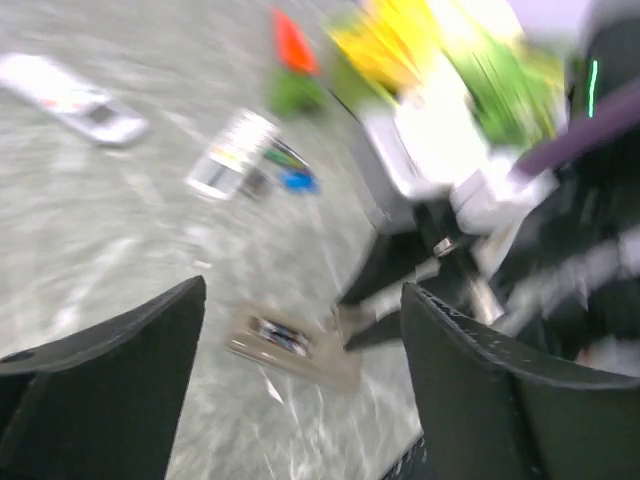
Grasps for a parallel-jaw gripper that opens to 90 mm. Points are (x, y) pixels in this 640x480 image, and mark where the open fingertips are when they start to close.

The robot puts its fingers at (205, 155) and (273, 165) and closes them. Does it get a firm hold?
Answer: Yes

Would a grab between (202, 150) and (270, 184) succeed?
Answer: Yes

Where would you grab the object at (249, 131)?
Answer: [[214, 150], [263, 176]]

